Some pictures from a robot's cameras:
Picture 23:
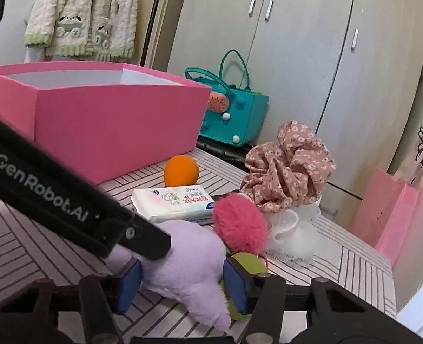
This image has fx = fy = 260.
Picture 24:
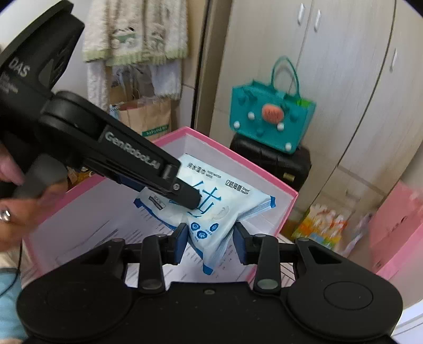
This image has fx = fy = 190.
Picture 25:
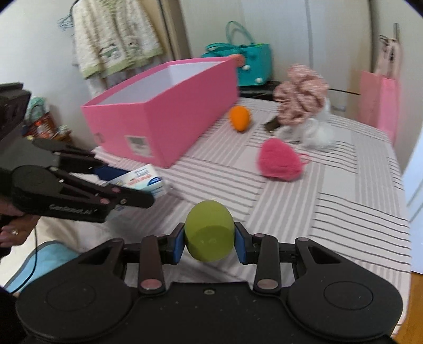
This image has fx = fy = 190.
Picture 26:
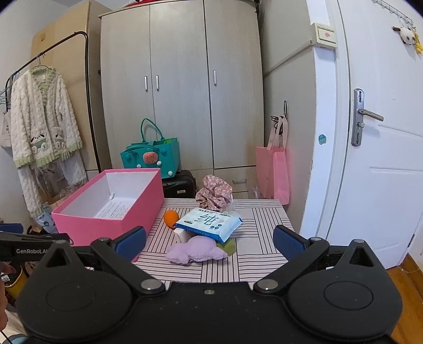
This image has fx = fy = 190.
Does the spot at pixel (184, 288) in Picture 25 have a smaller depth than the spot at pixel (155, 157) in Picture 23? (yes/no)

yes

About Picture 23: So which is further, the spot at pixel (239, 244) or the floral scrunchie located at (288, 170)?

the floral scrunchie located at (288, 170)

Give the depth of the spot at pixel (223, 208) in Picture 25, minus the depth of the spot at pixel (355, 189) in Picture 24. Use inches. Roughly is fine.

-27in

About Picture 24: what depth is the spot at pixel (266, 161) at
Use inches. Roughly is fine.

~30in

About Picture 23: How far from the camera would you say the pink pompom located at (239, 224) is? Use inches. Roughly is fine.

~8in

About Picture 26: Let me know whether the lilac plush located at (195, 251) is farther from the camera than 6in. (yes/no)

yes

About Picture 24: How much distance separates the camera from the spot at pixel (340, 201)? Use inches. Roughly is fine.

~35in

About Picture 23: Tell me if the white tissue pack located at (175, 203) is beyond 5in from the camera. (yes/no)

yes

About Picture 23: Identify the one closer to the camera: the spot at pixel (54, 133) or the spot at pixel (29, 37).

the spot at pixel (54, 133)

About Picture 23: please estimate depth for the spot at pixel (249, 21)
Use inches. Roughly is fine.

~37in

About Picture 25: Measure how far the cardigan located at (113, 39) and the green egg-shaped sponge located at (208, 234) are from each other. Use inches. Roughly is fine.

~50in

